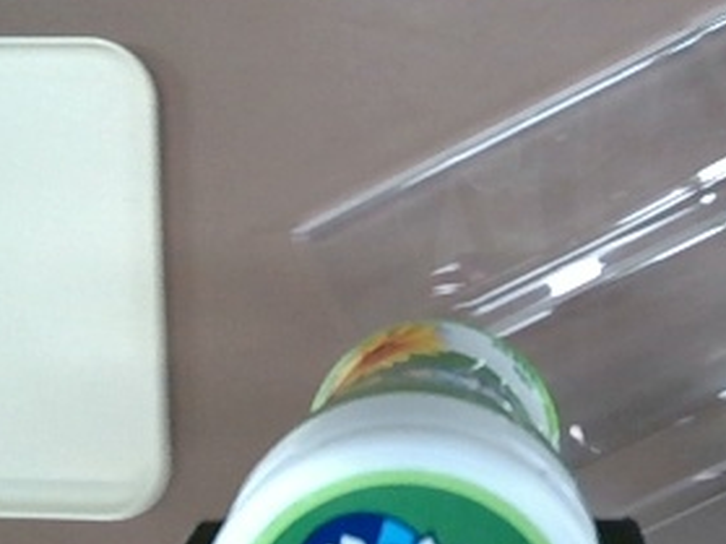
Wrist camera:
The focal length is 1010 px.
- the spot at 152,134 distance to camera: 0.56 m
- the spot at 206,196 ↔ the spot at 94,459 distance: 0.16 m
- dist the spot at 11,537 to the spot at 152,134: 0.25 m
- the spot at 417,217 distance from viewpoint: 0.54 m
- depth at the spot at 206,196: 0.56 m
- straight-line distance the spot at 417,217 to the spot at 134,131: 0.16 m
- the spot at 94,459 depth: 0.59 m
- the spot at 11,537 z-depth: 0.61 m
